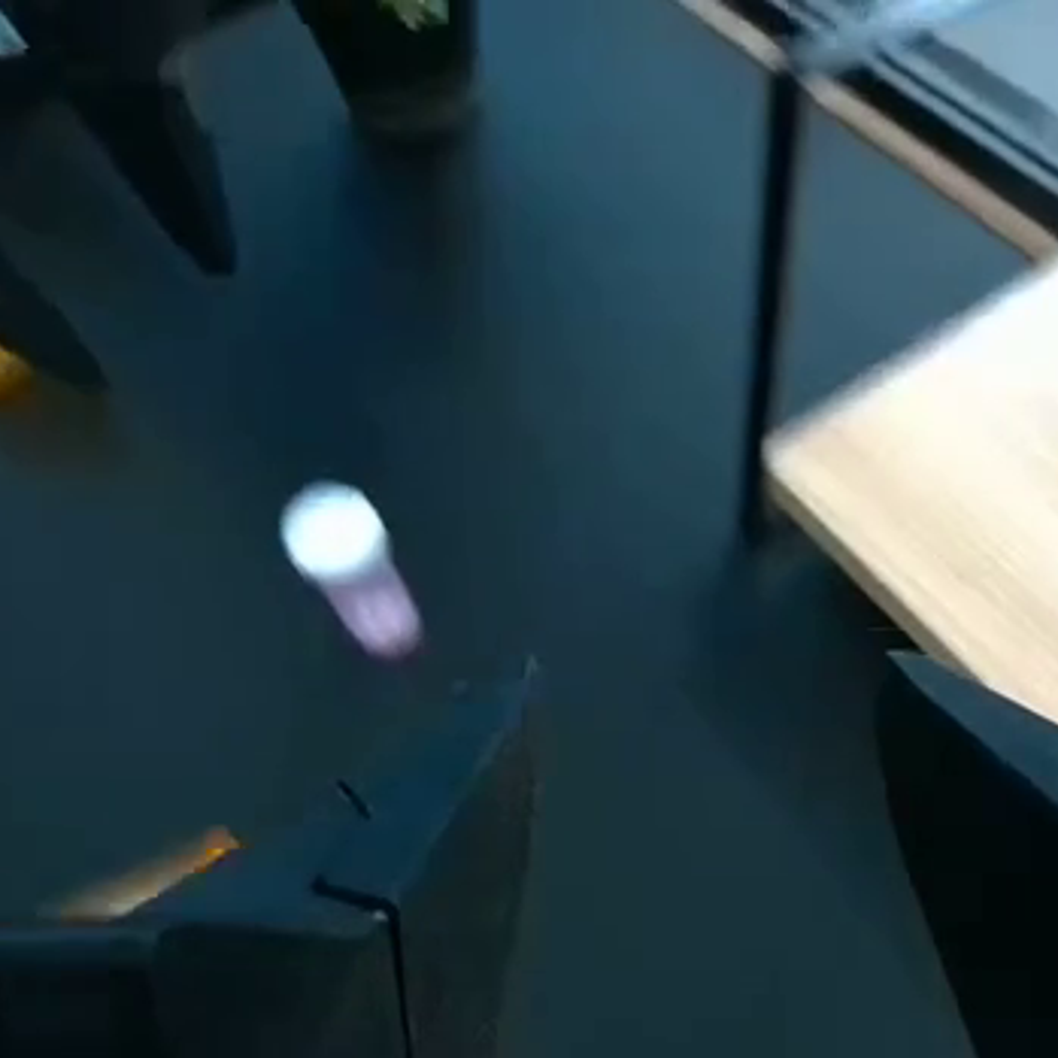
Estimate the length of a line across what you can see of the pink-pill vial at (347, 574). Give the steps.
Physical size ≈ 2.2 cm
Opposite edges: (319, 589), (389, 553)
Size in pixels = √((389 − 319)² + (589 − 553)²) = 79 px
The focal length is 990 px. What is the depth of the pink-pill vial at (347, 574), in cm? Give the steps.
Depth = focal length × physical size / size in pixels = 990 × 2.2 / 79 = 27.6 cm
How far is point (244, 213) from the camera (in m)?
0.453
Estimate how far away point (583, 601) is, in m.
0.340
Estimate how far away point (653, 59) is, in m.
0.503
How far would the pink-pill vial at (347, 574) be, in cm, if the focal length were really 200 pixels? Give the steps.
Depth = focal length × physical size / size in pixels = 200 × 2.2 / 79 = 5.6 cm
